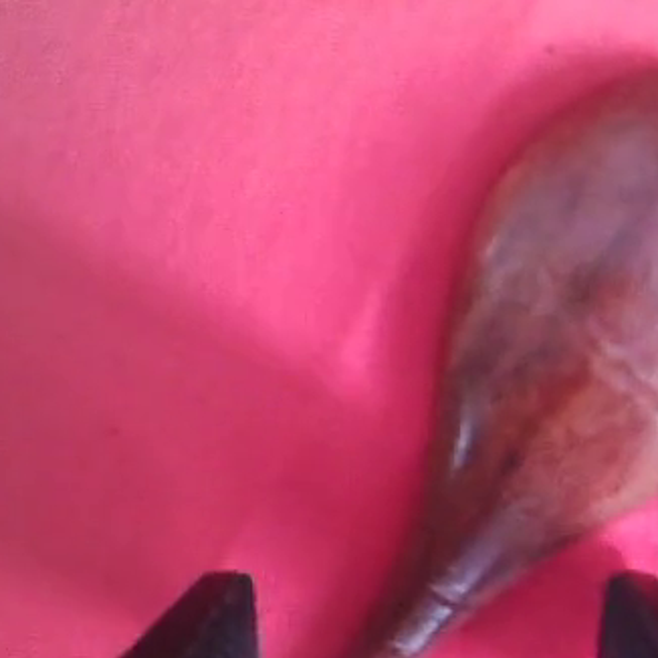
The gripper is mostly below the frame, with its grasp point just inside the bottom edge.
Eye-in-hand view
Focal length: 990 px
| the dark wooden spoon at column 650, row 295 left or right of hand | right |
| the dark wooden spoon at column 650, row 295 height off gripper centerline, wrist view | 44 millimeters up |
